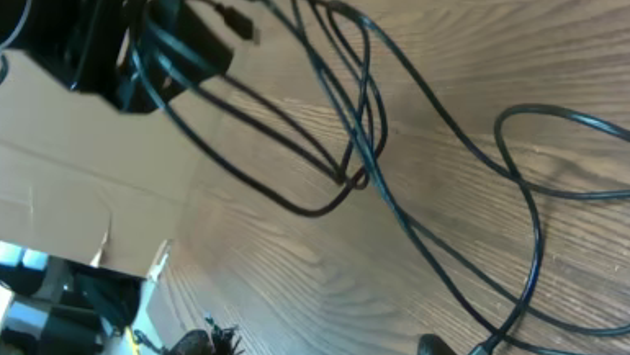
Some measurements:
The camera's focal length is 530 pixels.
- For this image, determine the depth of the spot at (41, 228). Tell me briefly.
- Close to 89.9 cm.
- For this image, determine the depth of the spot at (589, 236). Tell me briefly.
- Close to 33.7 cm.
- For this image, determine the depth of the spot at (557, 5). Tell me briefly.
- Close to 41.5 cm.
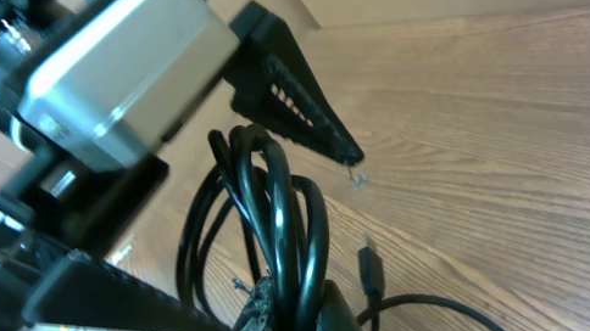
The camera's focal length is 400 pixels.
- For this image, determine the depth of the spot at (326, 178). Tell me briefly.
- Close to 61.7 cm.
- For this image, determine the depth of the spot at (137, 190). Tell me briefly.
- Close to 17.3 cm.
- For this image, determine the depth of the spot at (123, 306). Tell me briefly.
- Close to 12.8 cm.
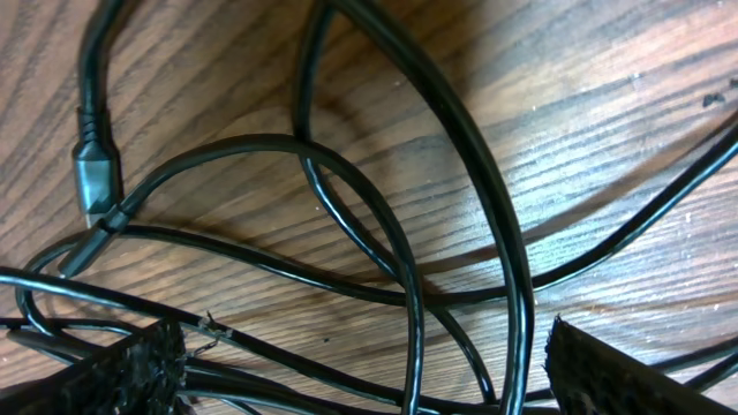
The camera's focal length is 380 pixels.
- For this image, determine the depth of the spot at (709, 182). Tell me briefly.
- Close to 10.5 cm.
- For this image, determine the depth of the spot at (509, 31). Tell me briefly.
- Close to 8.9 cm.
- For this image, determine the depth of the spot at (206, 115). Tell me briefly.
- Close to 11.0 cm.
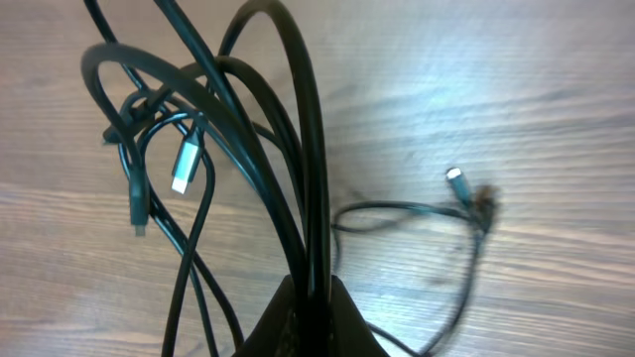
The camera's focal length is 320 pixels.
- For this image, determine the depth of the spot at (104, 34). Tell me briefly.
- Close to 31.2 cm.
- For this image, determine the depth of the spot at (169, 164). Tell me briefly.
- Close to 33.8 cm.
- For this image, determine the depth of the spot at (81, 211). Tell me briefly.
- Close to 36.3 cm.
